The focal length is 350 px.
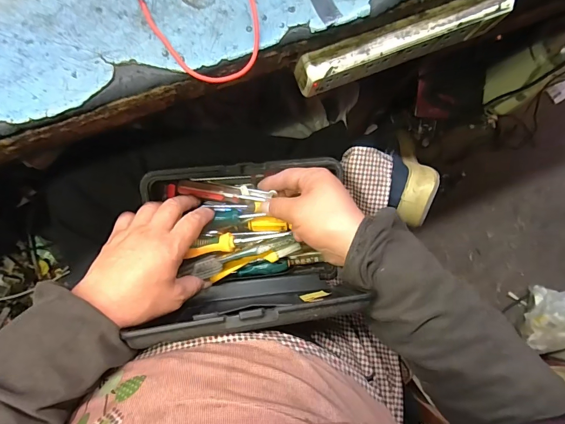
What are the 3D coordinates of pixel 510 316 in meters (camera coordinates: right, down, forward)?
(0.735, 0.338, 1.105)

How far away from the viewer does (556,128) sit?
1.216 m

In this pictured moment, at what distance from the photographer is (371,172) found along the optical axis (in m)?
0.450

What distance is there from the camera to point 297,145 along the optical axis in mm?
502

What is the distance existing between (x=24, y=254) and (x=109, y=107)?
0.931 metres

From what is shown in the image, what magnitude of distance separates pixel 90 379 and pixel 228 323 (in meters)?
0.116

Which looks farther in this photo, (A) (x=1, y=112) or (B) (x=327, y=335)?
(B) (x=327, y=335)

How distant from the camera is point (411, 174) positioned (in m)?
0.478

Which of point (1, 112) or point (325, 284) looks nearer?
point (1, 112)

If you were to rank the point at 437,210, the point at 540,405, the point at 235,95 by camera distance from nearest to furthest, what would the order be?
the point at 540,405 < the point at 235,95 < the point at 437,210

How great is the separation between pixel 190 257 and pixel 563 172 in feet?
4.273

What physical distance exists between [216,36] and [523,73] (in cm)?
107.9

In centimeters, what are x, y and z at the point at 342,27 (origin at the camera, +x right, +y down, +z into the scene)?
(5.0, -15.1, 29.0)

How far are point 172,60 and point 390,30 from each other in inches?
7.67

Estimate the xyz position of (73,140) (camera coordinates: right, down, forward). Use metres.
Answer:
(-0.246, -0.083, 0.420)

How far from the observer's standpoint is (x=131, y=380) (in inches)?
11.45

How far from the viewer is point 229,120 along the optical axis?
2.611 feet

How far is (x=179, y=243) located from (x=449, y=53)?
111.2 cm

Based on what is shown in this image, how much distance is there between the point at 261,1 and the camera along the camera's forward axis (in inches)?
10.92

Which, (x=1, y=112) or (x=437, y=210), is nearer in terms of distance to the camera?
(x=1, y=112)

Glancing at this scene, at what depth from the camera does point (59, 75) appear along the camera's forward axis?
256 millimetres

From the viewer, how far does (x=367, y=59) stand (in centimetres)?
31.7

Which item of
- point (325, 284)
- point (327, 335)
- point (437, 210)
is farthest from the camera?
point (437, 210)
